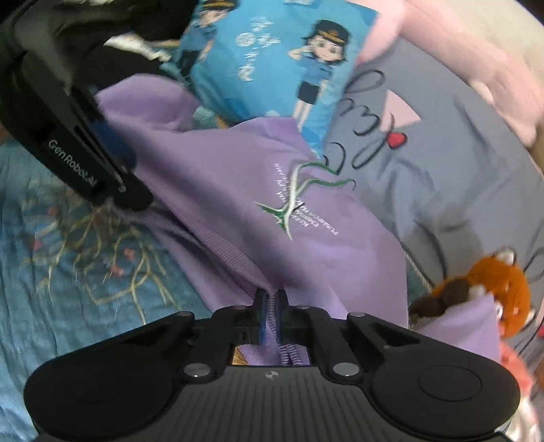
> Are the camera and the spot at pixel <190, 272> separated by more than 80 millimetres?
yes
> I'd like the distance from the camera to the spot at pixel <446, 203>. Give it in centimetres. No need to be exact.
roughly 43 centimetres
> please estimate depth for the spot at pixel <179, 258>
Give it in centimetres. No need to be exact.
roughly 18 centimetres
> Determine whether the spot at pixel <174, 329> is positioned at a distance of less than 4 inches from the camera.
yes
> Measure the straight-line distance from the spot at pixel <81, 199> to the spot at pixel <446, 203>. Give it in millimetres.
roughly 584 millimetres
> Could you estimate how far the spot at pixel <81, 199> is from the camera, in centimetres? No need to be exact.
roughly 16 centimetres
